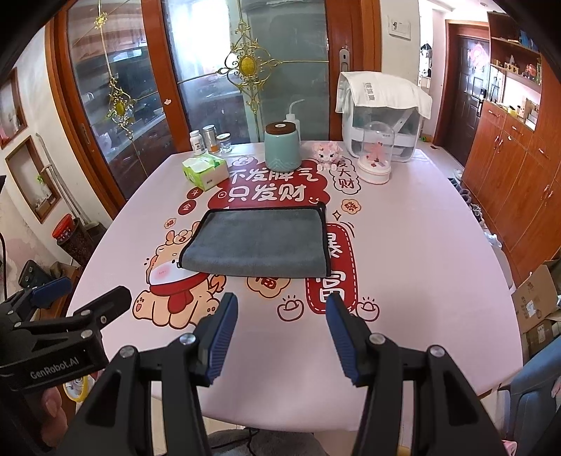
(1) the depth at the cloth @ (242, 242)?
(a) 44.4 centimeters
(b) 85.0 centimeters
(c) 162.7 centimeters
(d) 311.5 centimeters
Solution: a
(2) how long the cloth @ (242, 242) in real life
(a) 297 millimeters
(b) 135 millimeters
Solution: a
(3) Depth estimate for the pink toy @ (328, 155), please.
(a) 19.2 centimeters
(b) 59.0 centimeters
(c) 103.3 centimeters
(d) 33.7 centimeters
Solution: b
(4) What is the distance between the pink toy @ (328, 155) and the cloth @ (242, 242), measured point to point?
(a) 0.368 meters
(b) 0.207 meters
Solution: a
